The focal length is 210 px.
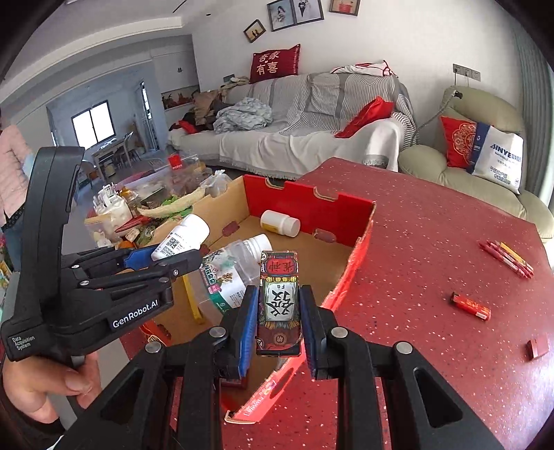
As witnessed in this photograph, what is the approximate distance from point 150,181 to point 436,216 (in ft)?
3.20

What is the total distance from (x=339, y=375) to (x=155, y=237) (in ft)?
0.96

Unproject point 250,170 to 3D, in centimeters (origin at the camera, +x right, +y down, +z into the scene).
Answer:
(-23.0, -53.5, 164.9)

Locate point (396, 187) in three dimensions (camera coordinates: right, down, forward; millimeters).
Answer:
(304, -129, 483)

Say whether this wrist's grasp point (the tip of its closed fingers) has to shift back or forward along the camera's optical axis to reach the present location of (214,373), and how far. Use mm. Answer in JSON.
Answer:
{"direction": "back", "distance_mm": 72}

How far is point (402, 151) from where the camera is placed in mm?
899

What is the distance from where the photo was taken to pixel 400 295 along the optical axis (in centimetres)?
24.7

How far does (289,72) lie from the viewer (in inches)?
66.88

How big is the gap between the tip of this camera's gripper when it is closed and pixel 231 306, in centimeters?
10.5

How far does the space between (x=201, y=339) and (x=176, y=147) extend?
108.69 inches

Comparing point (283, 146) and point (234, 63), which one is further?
point (234, 63)

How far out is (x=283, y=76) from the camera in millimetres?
1743

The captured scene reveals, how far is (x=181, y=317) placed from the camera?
25.4 cm

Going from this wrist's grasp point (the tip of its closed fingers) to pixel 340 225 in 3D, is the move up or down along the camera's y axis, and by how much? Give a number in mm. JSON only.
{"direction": "up", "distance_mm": 54}

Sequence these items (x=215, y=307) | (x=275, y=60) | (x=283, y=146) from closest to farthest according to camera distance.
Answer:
(x=215, y=307), (x=283, y=146), (x=275, y=60)

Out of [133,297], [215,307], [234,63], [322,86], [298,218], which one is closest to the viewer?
[133,297]

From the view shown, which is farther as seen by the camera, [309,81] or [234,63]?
[234,63]

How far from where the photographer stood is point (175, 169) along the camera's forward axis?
73.5cm

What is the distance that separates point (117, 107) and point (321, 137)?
5331mm

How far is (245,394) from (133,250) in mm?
177

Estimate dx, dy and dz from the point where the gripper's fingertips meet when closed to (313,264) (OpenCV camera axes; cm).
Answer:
(5.1, 0.5, 18.2)

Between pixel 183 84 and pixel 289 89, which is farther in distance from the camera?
pixel 183 84

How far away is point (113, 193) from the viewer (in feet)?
2.51

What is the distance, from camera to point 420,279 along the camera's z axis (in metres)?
0.26

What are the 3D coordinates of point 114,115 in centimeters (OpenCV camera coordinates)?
(-398.7, -294.9, 336.8)

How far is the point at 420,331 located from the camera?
0.655ft

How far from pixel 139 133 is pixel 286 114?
428.6cm
